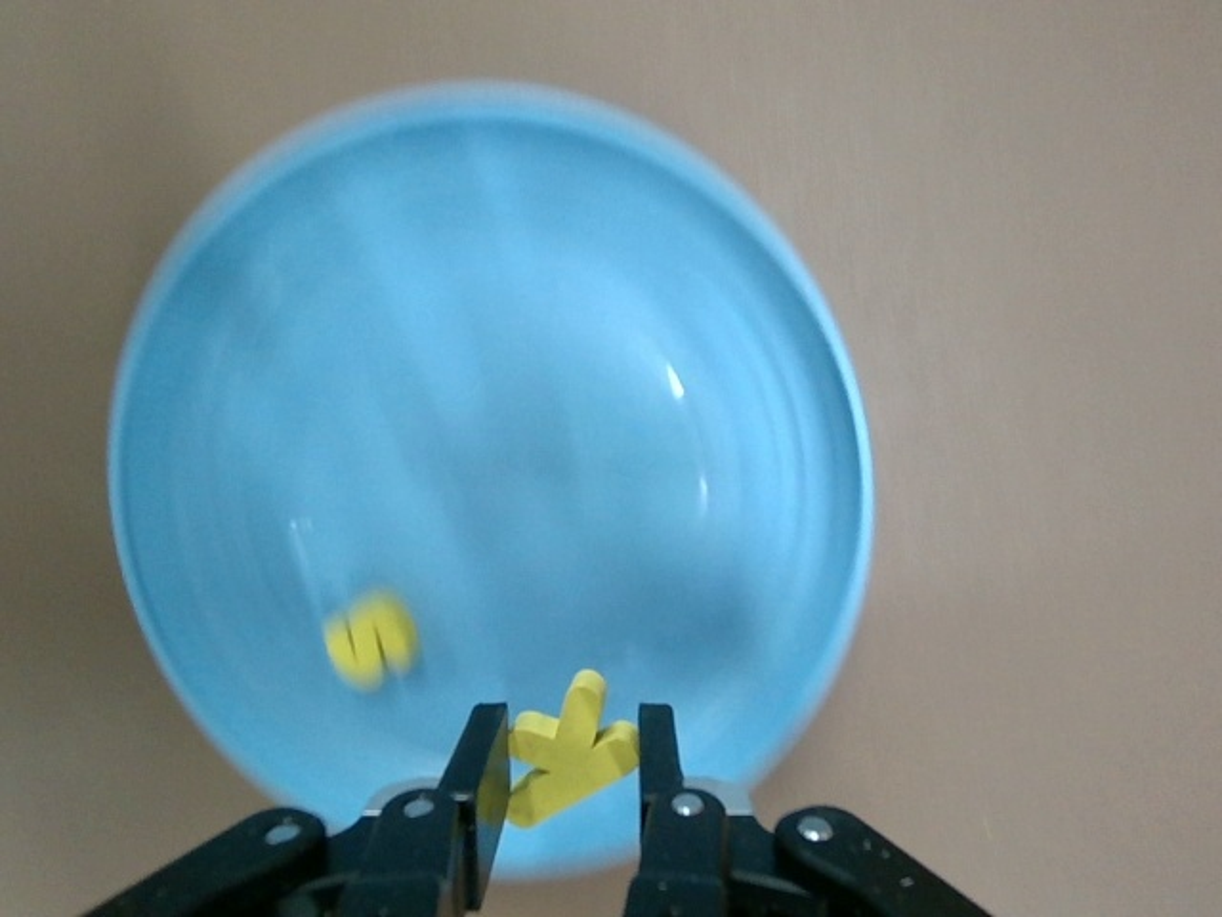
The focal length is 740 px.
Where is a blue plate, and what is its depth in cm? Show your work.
Position in the image: (499, 344)
Edges: (108, 486), (863, 413)
Size in pixels = √((863 − 108)² + (486 − 413)²) = 759 px
Actual size ≈ 19.5 cm
Distance from the camera = focal length × actual size ÷ size in pixels = 740 × 19.5 ÷ 759 = 19.0 cm
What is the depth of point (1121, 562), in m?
0.200
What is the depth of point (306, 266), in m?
0.197
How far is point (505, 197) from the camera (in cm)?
19.2
